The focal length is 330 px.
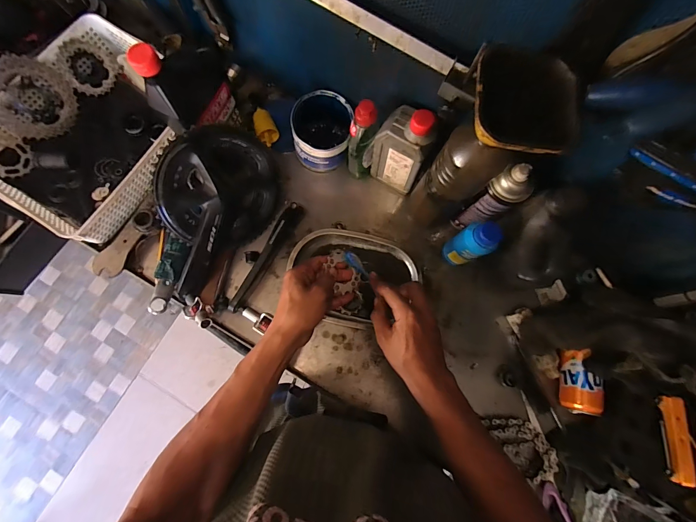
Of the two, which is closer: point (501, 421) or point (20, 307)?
point (501, 421)

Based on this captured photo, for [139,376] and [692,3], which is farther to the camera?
[139,376]

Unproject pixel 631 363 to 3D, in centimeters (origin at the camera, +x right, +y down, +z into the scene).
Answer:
(41.6, 15.0, 48.3)

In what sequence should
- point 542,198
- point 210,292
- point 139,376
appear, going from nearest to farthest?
1. point 542,198
2. point 210,292
3. point 139,376

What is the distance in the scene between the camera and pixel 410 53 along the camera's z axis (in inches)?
14.76

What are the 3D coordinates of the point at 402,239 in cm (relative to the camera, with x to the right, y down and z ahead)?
(9.8, -3.8, 58.8)

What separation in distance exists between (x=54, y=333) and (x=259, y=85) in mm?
1413

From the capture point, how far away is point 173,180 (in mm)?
468

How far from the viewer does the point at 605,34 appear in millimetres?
274

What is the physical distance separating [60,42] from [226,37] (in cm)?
27.1

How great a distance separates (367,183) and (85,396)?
57.24 inches

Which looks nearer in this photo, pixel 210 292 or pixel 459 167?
pixel 459 167

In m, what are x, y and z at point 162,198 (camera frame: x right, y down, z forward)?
(-0.261, -0.089, 0.464)

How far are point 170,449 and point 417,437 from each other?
0.34 meters

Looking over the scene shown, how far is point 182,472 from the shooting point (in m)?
0.34

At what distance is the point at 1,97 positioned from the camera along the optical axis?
51.1 centimetres

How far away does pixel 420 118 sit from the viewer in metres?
0.43

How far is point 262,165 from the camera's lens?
0.53m

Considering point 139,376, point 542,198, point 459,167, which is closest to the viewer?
point 459,167

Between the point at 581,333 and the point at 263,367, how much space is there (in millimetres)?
478

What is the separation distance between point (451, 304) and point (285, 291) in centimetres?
30.0

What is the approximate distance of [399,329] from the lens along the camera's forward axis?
421mm

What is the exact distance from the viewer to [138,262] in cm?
56.7
